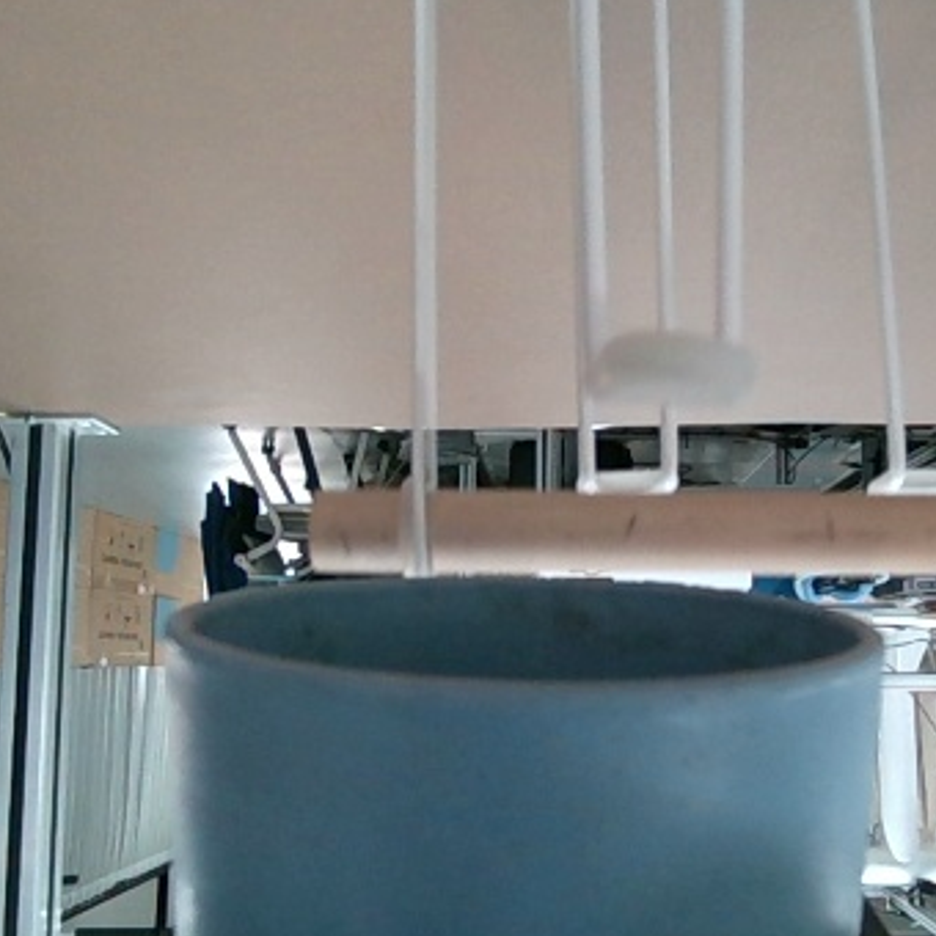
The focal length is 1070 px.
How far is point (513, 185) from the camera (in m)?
0.434
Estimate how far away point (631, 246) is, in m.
0.497
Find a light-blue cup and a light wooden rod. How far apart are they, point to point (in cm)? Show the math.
Light-blue cup: at (524, 832), depth ≈ 9.0 cm
Light wooden rod: at (480, 529), depth ≈ 16.7 cm
Difference in the image plane ≈ 2.8 cm
Depth difference = 16.7 - 9.0 = 7.7 cm
Straight-line distance = √(difference in the image plane² + depth difference²) = √(2.8² + 7.7²) = 8.2 cm
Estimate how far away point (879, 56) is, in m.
0.342
